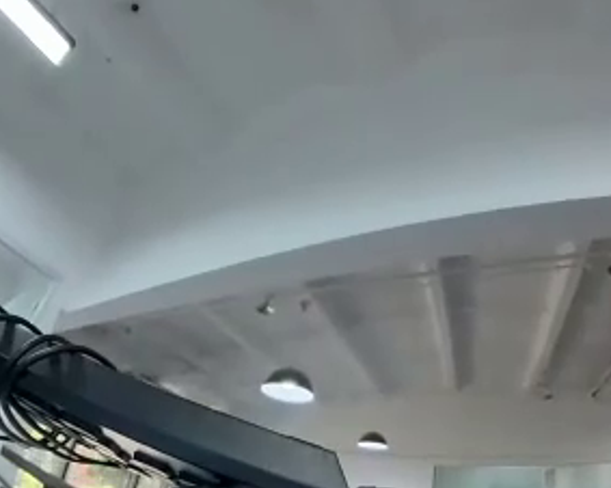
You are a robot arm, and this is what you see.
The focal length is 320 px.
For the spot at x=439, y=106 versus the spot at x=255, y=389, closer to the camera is the spot at x=439, y=106.
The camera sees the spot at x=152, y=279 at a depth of 1.73m.
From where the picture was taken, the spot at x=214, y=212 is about 1.89m away.
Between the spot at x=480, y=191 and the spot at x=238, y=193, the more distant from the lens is the spot at x=238, y=193.
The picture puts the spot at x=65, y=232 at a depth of 2.25m.
